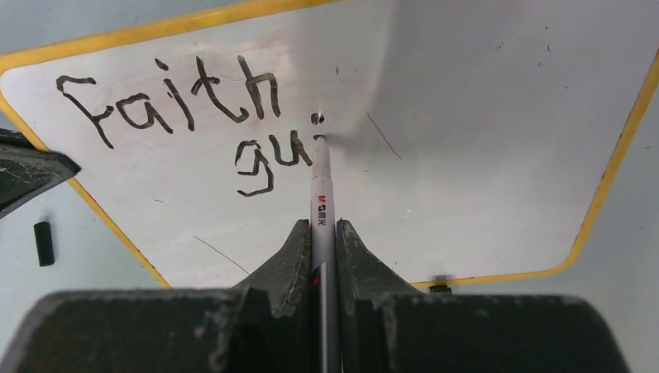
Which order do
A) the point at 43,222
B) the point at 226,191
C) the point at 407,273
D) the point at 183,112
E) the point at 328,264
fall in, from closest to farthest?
the point at 328,264, the point at 183,112, the point at 226,191, the point at 407,273, the point at 43,222

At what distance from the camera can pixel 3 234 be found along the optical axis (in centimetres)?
34.4

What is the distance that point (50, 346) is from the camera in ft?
0.103

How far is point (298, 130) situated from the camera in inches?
6.86

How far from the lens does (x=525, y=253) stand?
233 millimetres

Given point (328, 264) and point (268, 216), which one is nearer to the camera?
point (328, 264)

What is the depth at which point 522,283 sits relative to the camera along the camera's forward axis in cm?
26.6

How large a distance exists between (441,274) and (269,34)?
195 millimetres

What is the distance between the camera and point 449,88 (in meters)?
0.157

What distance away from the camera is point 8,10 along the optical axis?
37.4cm

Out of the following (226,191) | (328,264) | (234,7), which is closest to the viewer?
(328,264)

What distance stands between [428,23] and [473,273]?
179mm

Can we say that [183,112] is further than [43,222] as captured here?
No

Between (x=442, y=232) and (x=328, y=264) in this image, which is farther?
(x=442, y=232)

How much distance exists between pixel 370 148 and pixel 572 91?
93 mm

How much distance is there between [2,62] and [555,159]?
0.265m

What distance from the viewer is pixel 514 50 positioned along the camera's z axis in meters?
0.144

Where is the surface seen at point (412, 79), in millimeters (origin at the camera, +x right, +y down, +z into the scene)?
(36, -46, 155)

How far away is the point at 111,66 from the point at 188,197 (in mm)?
81

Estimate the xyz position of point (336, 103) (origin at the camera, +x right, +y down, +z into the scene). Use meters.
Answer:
(0.003, -0.038, 0.164)

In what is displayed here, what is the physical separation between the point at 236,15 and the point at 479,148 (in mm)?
128

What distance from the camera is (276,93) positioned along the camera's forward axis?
161 millimetres

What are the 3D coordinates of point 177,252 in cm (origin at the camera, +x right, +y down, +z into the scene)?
(-10.5, 4.5, 24.2)
